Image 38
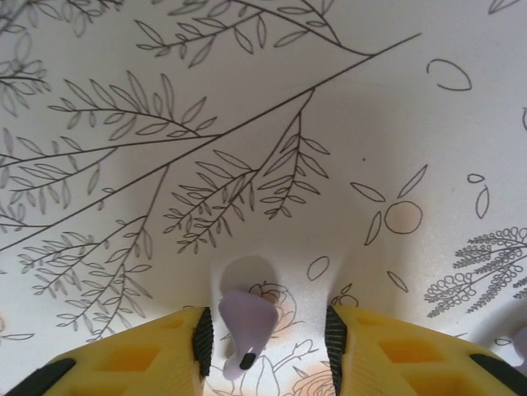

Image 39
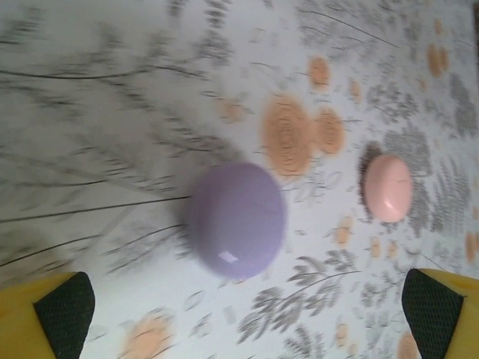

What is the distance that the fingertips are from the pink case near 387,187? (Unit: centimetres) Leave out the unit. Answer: 16.0
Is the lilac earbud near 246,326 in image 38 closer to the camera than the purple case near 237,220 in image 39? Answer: yes
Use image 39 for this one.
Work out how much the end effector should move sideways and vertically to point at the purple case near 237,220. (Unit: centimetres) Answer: left 0.3, up 0.2
